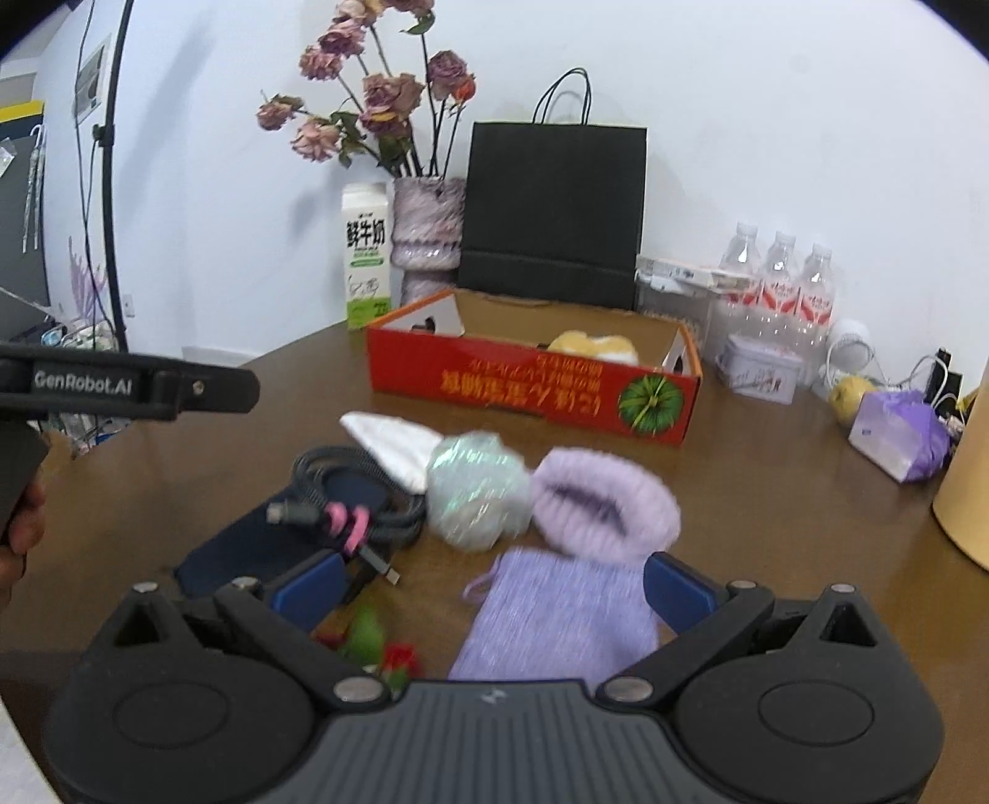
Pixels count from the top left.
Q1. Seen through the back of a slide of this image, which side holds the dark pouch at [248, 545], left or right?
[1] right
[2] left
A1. 1

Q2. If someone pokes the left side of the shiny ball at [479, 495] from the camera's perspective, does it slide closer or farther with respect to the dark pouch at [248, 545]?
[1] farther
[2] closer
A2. 1

